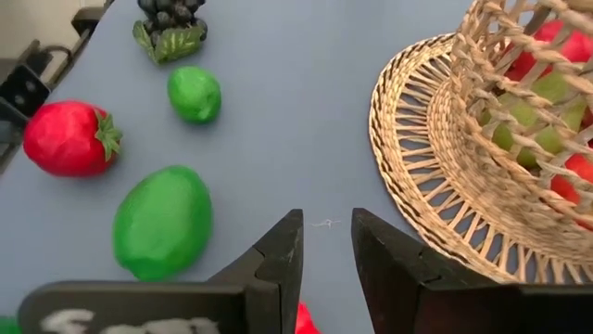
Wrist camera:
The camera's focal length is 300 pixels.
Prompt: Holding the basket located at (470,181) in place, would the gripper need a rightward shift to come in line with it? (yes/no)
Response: Yes.

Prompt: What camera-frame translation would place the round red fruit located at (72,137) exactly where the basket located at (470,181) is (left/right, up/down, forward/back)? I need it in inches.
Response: Right 13.7 inches, down 1.4 inches, forward 2.5 inches.

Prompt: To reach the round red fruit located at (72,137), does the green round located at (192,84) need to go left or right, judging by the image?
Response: Left.

